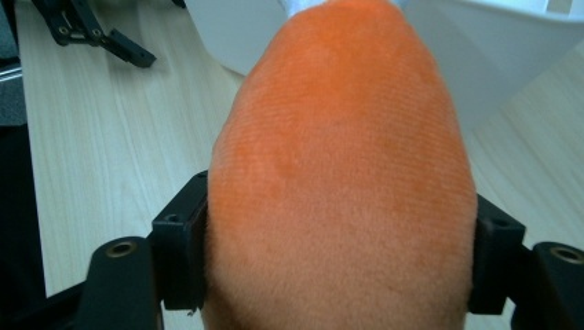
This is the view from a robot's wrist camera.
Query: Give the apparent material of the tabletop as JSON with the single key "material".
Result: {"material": "wood or wood-effect laminate"}
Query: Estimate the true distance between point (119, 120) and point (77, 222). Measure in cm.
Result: 9.3
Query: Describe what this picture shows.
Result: A black gripper holds a fuzzy orange plush object above a light wood-grain table, with a white container behind it and another black mechanical part at the upper left.
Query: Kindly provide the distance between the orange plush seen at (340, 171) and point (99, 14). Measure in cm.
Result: 36.4
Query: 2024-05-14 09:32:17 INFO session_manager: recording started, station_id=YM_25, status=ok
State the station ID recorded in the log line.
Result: YM_25
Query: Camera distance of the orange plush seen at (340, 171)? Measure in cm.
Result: 6.5
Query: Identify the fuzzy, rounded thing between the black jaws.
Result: It looks like an orange plush toy.
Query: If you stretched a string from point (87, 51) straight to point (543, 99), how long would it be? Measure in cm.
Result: 44.4
